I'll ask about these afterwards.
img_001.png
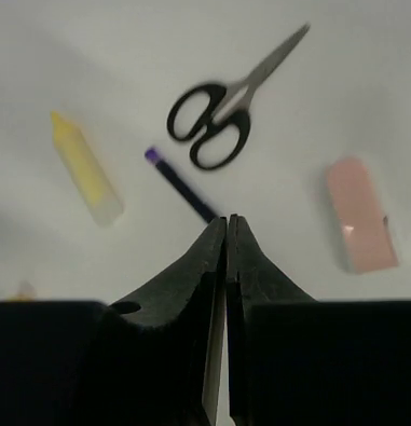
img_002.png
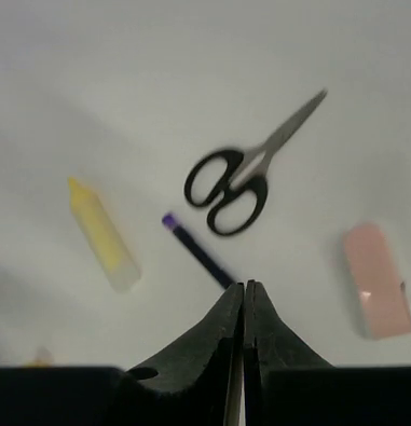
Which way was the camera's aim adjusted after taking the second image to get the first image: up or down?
down

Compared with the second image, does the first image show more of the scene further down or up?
down

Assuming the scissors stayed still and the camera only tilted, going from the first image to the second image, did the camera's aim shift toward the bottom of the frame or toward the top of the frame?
toward the top of the frame

